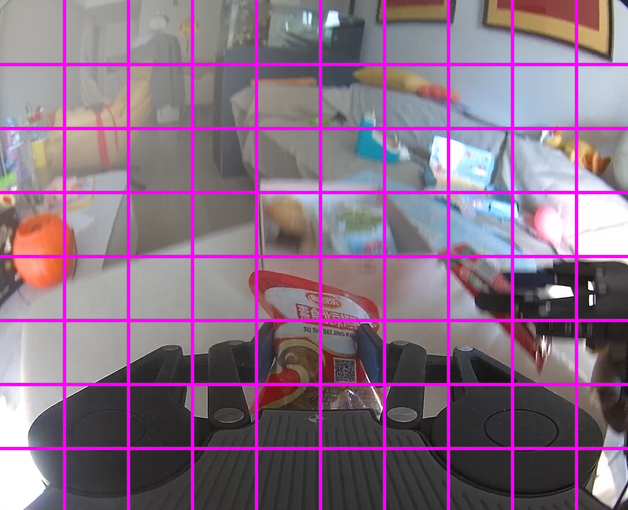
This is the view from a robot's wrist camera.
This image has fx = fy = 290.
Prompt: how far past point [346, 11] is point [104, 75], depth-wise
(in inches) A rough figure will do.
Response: About 78 inches.

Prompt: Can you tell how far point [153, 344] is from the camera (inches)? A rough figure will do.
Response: Somewhere near 10 inches.

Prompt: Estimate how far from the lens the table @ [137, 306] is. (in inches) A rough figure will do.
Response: Close to 11 inches.

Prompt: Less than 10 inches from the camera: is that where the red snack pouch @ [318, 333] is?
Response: yes

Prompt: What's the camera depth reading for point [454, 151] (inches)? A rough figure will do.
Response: It's roughly 38 inches from the lens.

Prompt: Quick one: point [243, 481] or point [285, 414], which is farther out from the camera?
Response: It's point [285, 414].

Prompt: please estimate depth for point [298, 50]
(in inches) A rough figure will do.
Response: About 60 inches from the camera.

